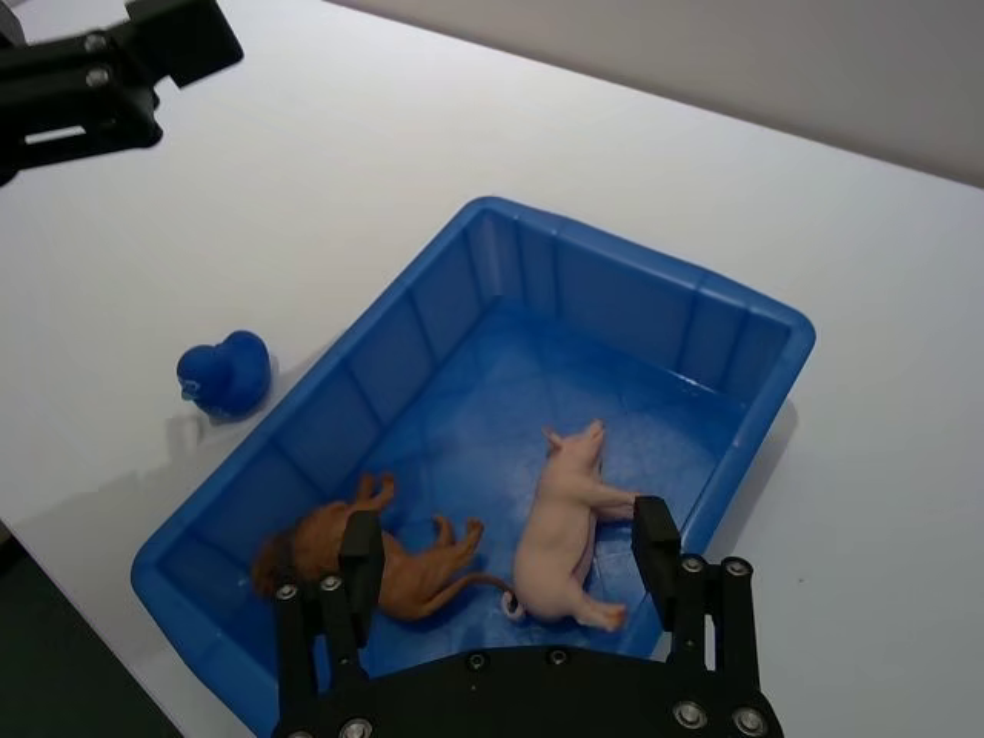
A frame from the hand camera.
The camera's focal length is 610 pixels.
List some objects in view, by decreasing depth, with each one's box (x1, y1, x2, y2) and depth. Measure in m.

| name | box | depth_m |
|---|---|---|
| blue plastic bin | [132, 198, 815, 735] | 0.355 |
| blue rubber duck | [177, 331, 272, 421] | 0.332 |
| brown toy lion | [252, 474, 512, 621] | 0.257 |
| pink toy pig | [503, 420, 637, 632] | 0.254 |

